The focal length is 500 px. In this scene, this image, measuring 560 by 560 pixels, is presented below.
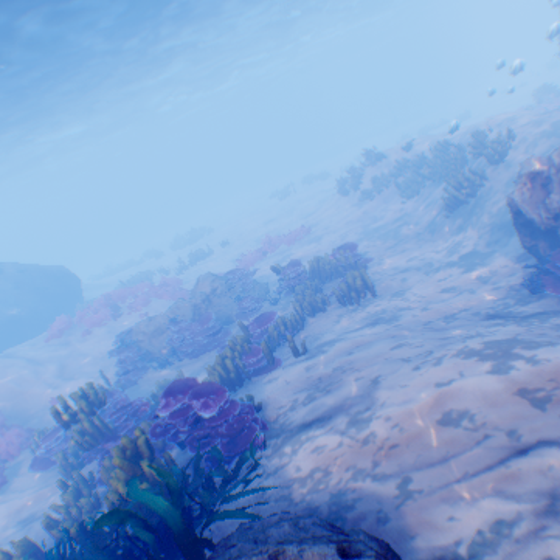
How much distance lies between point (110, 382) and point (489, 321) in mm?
12499

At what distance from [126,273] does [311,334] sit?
99.4ft

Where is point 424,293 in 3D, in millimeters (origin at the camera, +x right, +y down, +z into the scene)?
(3792, 406, 13207)

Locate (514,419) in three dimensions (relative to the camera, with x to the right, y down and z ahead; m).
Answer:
(2.46, 1.48, 5.22)

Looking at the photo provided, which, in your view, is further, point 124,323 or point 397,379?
point 124,323

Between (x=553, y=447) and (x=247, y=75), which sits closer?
(x=553, y=447)

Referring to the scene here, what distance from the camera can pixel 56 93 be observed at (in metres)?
30.0

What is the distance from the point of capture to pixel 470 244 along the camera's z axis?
1503cm

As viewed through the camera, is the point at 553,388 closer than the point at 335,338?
Yes

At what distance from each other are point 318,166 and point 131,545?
179 ft

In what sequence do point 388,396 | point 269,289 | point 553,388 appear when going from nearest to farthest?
point 553,388
point 388,396
point 269,289

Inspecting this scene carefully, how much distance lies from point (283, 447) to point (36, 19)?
64.1 ft

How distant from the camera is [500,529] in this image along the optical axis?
162 inches

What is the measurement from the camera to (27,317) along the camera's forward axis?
2747 centimetres

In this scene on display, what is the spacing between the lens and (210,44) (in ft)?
118

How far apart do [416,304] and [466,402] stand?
707 centimetres

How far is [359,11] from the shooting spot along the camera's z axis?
173 feet

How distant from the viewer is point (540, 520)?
4044 millimetres

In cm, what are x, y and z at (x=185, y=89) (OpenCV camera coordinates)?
(-937, -1863, 4955)

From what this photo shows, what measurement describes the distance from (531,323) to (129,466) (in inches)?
287

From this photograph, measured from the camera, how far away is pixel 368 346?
31.9ft

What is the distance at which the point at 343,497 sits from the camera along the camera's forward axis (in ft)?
17.5

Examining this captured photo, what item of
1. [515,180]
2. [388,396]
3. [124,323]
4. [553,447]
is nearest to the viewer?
[553,447]
